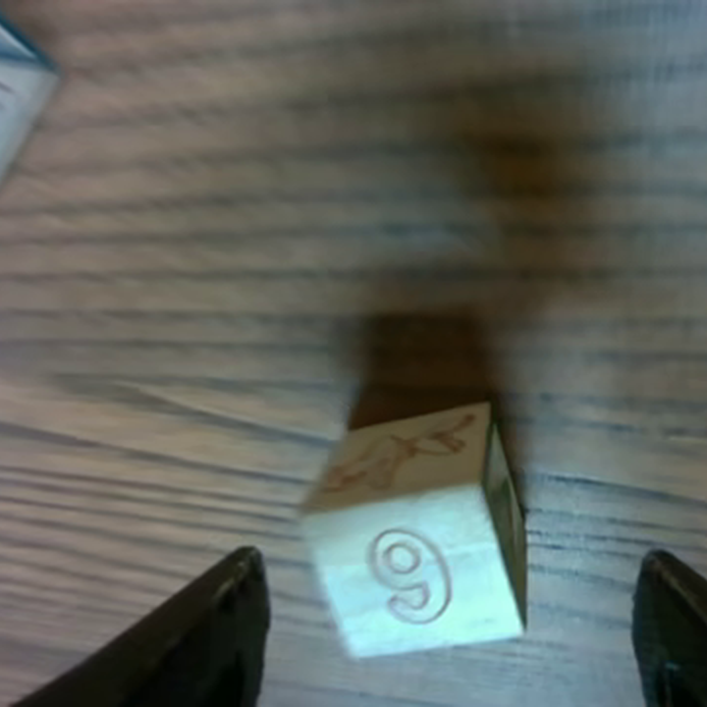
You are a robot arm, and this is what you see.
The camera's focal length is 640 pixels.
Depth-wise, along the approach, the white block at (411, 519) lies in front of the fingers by 0.6 cm.
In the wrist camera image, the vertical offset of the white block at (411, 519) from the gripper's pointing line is 0.7 cm up.
